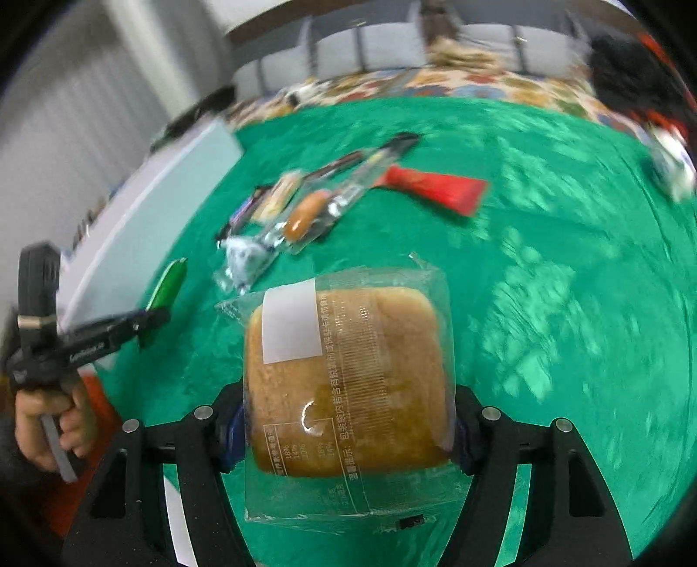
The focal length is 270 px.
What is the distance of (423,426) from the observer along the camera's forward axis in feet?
0.241

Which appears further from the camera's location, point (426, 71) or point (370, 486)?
point (426, 71)

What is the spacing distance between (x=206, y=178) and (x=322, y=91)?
2.583 feet

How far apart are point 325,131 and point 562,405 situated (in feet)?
1.566

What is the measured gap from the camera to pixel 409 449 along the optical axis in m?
0.071

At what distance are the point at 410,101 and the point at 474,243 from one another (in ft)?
1.213

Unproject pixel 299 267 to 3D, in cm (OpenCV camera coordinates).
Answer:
(-3.9, -1.9, 23.3)

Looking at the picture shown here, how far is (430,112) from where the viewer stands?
351 mm

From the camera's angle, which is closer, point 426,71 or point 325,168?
point 325,168

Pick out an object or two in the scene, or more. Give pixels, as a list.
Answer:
- clear-wrapped bread loaf (344, 379)

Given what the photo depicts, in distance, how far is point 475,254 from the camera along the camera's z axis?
0.611 feet

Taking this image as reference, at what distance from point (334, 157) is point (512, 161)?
0.747 feet

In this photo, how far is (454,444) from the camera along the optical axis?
7.2cm

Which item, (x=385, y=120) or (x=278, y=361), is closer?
(x=278, y=361)

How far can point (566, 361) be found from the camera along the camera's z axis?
0.401ft

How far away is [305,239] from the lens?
9.55 inches

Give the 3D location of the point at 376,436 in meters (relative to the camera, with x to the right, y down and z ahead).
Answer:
(0.010, 0.045, 0.073)

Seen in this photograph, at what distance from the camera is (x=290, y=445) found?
0.243 ft
